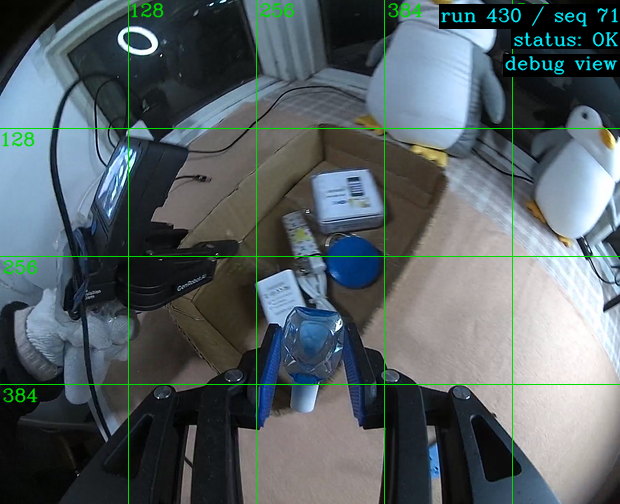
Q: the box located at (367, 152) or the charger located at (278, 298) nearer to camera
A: The charger
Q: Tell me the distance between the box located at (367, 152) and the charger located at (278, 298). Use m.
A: 0.192m
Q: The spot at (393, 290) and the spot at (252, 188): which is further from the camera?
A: The spot at (252, 188)
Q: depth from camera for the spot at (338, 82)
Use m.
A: 0.416m
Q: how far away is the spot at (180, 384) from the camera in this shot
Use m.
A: 0.210m
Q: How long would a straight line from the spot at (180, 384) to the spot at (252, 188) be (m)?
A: 0.227m
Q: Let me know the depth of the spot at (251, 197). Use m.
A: 0.243m
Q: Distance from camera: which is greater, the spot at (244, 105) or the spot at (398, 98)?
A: The spot at (244, 105)
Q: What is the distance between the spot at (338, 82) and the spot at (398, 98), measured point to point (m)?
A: 0.259m
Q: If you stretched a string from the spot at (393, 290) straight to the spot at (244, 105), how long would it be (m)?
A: 0.498m
